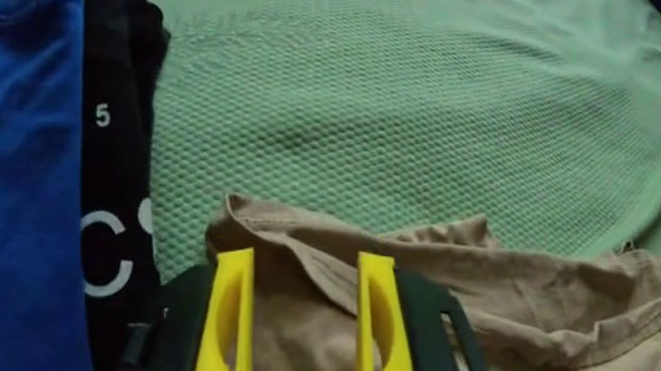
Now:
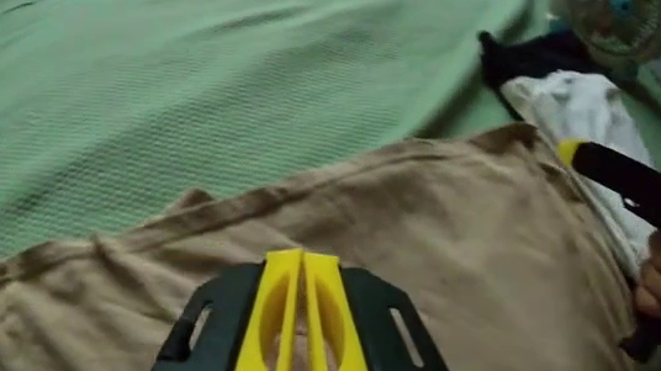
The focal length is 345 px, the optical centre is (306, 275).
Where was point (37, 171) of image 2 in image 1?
[301, 107]
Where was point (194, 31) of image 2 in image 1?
[464, 30]
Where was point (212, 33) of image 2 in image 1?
[482, 43]
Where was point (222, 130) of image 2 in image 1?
[493, 158]
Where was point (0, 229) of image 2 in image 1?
[241, 154]
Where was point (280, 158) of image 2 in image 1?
[534, 212]
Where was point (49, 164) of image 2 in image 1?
[318, 106]
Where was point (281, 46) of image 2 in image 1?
[542, 91]
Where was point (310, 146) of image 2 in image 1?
[556, 211]
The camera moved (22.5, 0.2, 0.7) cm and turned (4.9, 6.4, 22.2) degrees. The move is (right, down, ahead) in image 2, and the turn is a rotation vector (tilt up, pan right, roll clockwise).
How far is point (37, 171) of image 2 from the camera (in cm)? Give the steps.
In image 1: (301, 107)
Lens distortion: too large to triangulate
Depth by eye ≈ 33.6 cm
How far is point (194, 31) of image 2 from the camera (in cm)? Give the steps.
In image 1: (464, 30)
Lens distortion: too large to triangulate
Depth by eye ≈ 46.7 cm
